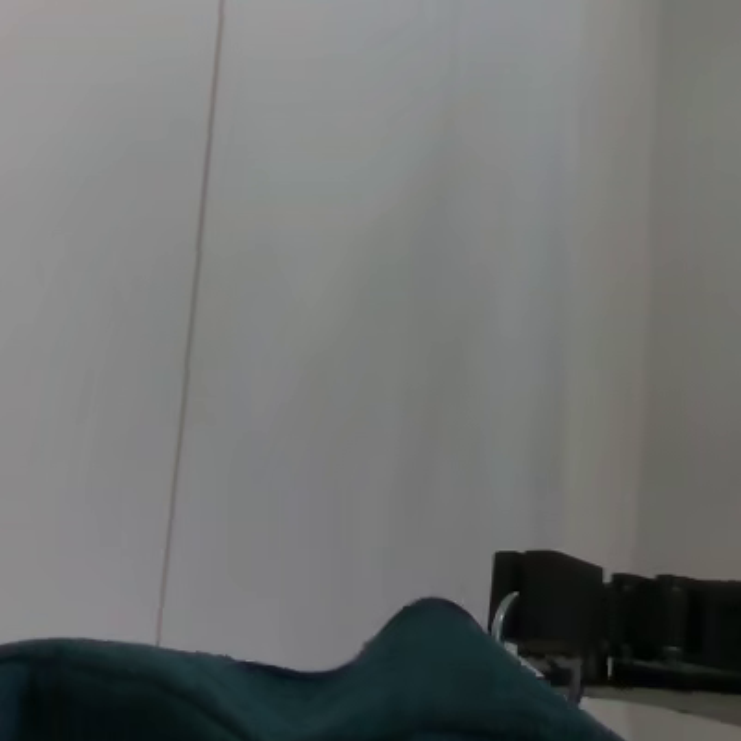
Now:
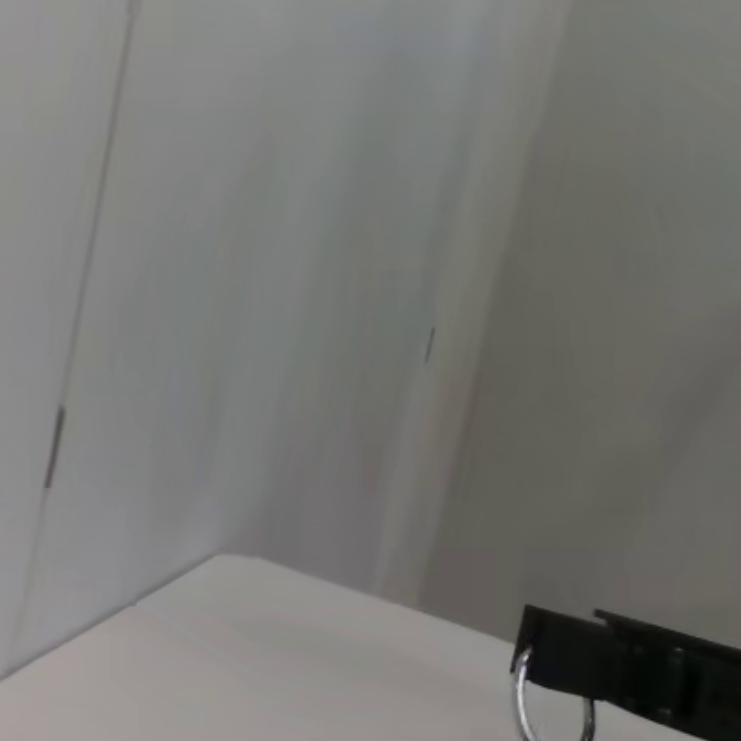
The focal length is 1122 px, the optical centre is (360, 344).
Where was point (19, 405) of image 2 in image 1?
[122, 621]
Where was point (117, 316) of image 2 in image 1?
[206, 550]
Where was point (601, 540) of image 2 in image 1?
out of view
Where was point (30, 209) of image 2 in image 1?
[118, 452]
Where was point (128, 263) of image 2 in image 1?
[211, 503]
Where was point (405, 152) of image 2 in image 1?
[483, 422]
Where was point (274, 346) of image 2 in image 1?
[373, 596]
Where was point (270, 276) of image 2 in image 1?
[357, 527]
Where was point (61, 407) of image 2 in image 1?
[162, 628]
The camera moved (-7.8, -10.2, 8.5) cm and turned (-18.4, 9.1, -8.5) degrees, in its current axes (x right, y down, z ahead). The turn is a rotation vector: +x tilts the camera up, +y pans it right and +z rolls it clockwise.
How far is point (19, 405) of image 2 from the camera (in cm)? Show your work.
In image 1: (122, 621)
Lens distortion: small
With the camera's turn undone = (122, 621) rotated by (18.4, -9.1, 8.5) degrees = (-79, 207)
Shift in y = 207 - 405 = -198 px
Pixels from centre = 207 - 344 = -137 px
Depth = (focal length * move down - pixels from centre * move ahead) / shift = (1122 * (-10.2) - (-137) * 8.5) / (-198) = (-11444.4 - (-1164.5)) / (-198) = -10279.9 / (-198) = 51.9 cm
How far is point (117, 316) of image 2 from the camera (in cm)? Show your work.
In image 1: (206, 550)
Lens distortion: small
With the camera's turn undone = (206, 550) rotated by (18.4, -9.1, 8.5) degrees = (16, 148)
Shift in y = 148 - 316 = -168 px
Pixels from centre = 148 - 344 = -196 px
Depth = (focal length * move down - pixels from centre * move ahead) / shift = (1122 * (-10.2) - (-196) * 8.5) / (-168) = (-11444.4 - (-1666)) / (-168) = -9778.4 / (-168) = 58.2 cm
